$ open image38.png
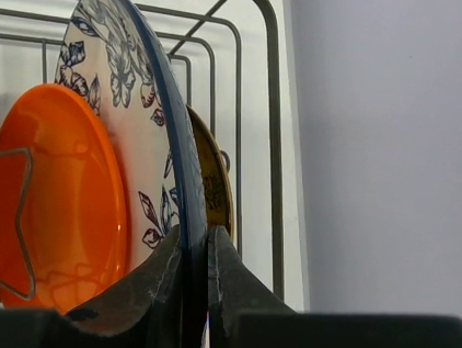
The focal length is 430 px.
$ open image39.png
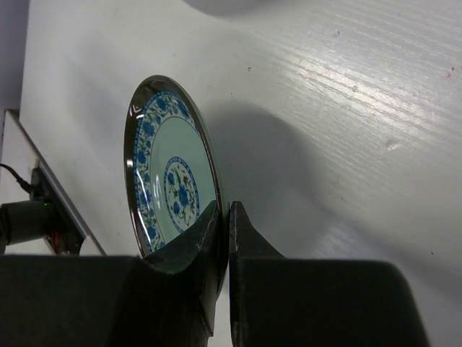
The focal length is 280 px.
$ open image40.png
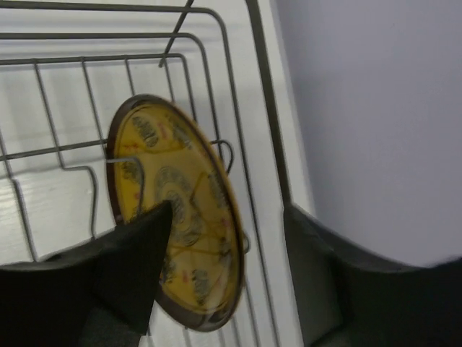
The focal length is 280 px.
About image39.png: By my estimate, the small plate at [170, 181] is 20.3 centimetres from the camera.
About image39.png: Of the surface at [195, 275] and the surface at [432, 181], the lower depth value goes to the surface at [195, 275].
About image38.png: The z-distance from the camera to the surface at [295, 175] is 42.0 centimetres.
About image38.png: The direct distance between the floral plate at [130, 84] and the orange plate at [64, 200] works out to 6.7 centimetres.
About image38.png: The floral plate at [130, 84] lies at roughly 17.0 centimetres from the camera.
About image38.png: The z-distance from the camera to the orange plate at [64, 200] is 19.9 centimetres.
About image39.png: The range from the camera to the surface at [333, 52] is 16.4 centimetres.
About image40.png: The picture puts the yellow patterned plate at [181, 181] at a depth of 18.2 centimetres.
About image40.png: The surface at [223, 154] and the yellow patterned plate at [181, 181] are 10.7 centimetres apart.
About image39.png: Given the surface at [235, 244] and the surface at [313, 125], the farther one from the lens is the surface at [313, 125].
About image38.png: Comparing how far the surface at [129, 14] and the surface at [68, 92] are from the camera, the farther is the surface at [68, 92].
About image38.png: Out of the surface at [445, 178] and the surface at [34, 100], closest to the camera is the surface at [34, 100].
